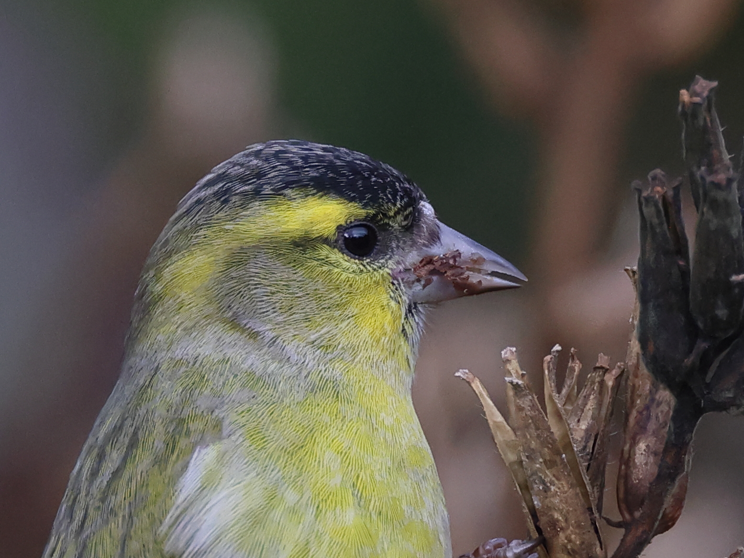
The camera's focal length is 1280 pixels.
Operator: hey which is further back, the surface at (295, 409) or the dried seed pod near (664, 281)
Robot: surface at (295, 409)
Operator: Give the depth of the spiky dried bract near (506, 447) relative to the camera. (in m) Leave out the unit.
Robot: 0.100
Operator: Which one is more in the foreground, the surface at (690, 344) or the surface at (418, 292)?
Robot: surface at (690, 344)
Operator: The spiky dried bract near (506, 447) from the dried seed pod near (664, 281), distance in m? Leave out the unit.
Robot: 0.020
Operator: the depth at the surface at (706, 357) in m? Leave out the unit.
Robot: 0.091
